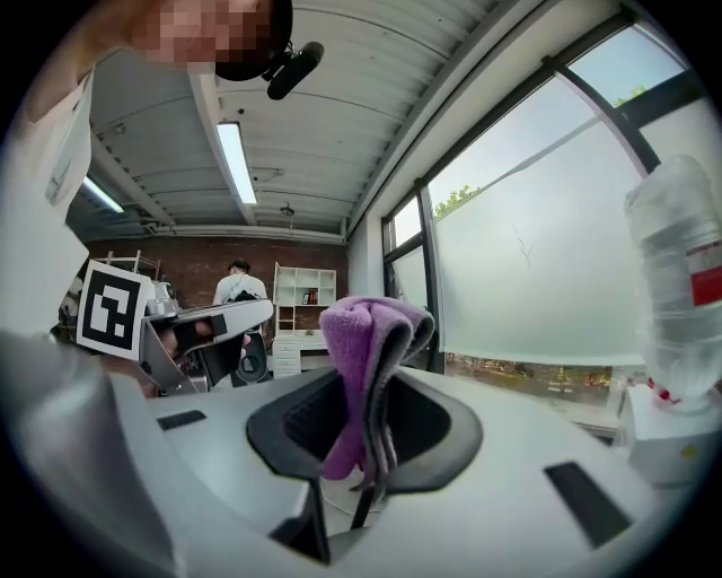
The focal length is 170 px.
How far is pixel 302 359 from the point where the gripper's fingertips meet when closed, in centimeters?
311.8

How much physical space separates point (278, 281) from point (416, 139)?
2.771 meters

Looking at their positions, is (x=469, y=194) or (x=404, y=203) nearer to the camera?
(x=469, y=194)

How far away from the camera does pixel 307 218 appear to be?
3.017 m

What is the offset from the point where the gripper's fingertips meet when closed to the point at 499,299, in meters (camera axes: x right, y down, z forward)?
(0.905, 0.060, 0.868)

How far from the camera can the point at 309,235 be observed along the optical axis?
2.865 meters

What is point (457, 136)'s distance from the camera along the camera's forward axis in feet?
3.636

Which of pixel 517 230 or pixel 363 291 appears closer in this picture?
pixel 517 230

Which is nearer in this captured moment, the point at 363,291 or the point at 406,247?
the point at 406,247

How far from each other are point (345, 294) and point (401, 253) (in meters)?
1.556

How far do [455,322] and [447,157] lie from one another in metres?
1.551

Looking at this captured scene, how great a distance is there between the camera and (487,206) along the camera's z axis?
3.411 feet

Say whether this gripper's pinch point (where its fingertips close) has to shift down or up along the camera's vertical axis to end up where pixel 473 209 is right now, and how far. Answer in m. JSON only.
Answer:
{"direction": "up", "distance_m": 0.641}

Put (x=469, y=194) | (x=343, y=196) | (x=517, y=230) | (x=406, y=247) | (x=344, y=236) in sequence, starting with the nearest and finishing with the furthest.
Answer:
(x=517, y=230) → (x=469, y=194) → (x=406, y=247) → (x=343, y=196) → (x=344, y=236)

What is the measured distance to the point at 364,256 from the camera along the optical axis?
2.538m

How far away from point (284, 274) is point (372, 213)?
1780 mm

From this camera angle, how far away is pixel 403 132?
129.4 cm

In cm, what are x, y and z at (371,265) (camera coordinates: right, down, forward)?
(8.1, -24.7, 242.6)

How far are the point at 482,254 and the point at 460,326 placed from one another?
602 mm

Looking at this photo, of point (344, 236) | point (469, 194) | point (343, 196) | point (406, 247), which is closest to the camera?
point (469, 194)

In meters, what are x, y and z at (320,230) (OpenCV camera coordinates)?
(-0.937, -1.083, 3.380)

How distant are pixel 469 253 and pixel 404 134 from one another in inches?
49.12

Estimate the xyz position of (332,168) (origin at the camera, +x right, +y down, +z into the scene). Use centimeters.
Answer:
(-42.5, -143.3, 187.8)

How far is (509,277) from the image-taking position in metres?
0.909

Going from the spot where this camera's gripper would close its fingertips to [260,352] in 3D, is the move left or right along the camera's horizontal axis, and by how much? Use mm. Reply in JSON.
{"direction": "left", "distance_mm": 963}

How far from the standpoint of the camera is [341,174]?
199.1cm

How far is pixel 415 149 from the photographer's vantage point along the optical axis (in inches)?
52.12
